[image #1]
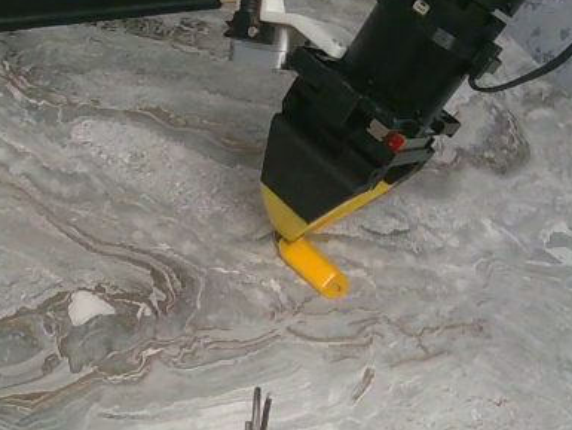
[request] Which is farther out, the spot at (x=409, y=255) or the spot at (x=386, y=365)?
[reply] The spot at (x=409, y=255)
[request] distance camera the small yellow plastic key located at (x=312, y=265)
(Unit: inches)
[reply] 13.4 in
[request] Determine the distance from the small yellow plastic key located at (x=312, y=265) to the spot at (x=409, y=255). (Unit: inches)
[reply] 3.2 in
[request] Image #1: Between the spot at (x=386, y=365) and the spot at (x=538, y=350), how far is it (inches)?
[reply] 4.8 in
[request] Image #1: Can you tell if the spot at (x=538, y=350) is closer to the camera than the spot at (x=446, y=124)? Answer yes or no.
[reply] No
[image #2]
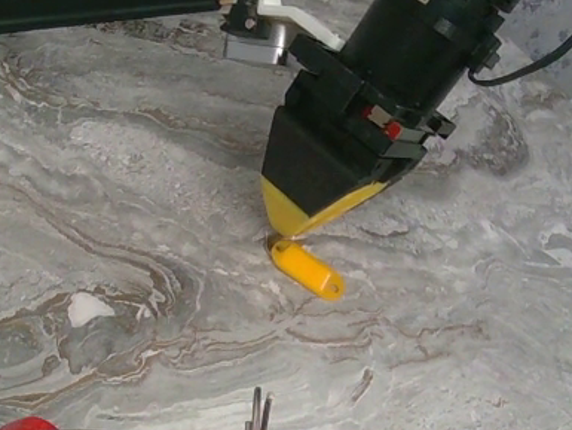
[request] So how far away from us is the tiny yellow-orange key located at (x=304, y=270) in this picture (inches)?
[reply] 13.2 in
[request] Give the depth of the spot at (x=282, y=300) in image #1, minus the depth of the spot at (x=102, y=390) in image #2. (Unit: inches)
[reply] 2.9 in
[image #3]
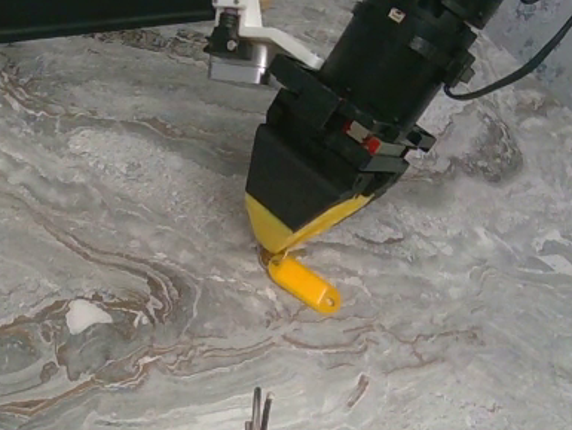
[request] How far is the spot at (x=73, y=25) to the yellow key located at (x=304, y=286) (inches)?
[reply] 9.6 in
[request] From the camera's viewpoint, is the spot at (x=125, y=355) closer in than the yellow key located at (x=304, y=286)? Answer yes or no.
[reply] Yes
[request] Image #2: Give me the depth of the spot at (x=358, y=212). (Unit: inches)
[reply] 15.7 in
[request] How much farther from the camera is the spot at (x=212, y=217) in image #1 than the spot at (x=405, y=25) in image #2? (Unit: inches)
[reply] 2.5 in
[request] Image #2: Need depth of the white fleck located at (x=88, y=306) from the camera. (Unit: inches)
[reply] 10.7 in
